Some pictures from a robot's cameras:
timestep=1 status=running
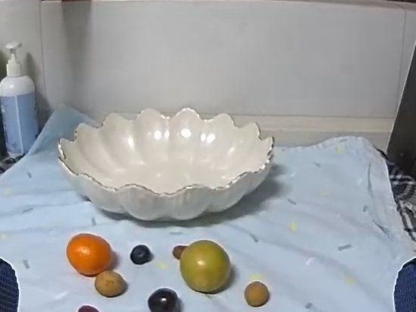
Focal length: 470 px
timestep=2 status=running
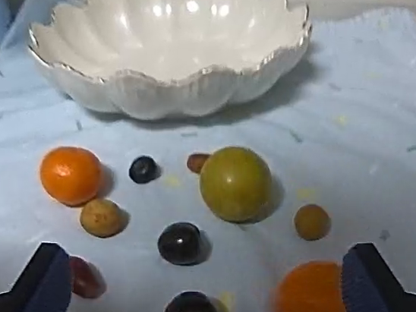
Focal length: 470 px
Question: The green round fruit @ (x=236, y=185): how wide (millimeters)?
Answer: Around 47 mm.

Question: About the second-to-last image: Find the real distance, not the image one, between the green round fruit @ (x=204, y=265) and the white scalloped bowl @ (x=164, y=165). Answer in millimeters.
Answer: Around 293 mm.

